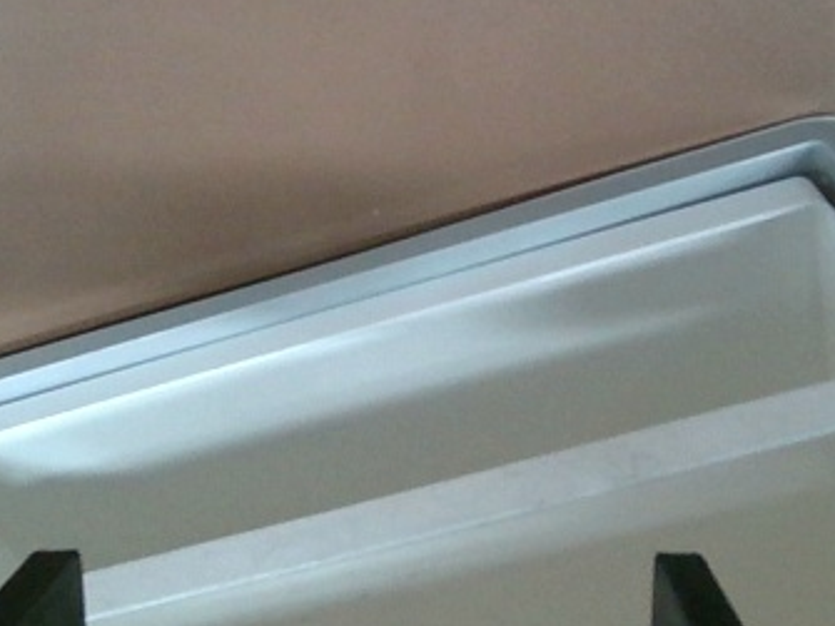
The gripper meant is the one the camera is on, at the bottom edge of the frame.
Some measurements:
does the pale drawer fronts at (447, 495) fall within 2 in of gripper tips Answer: Yes
